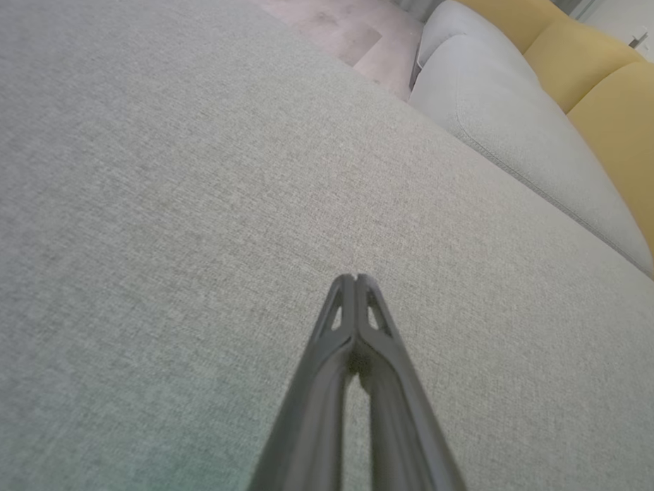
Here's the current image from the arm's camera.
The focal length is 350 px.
**distance pixel (176, 165) and pixel (481, 30)
[centimeters] Reply in plain English.**
Between pixel (176, 165) and pixel (481, 30), the distance is 190.7 centimetres.

**In terms of distance to the camera, which is greater: pixel (156, 39) or pixel (523, 38)? Reply in plain English.**
Of pixel (156, 39) and pixel (523, 38), the camera is farther from pixel (523, 38).

**Tell me the distance from the camera to pixel (398, 232). [centimeters] Reply in plain English.**
The depth of pixel (398, 232) is 21.2 centimetres.

**Tell me which of pixel (481, 30) and pixel (94, 253) is more distant from the lens. Reply in plain English.**
Given pixel (481, 30) and pixel (94, 253), the farther one from the lens is pixel (481, 30).

**i need the depth for pixel (629, 109)
[centimeters] Reply in plain English.**
Looking through the camera, pixel (629, 109) is about 105.9 centimetres away.

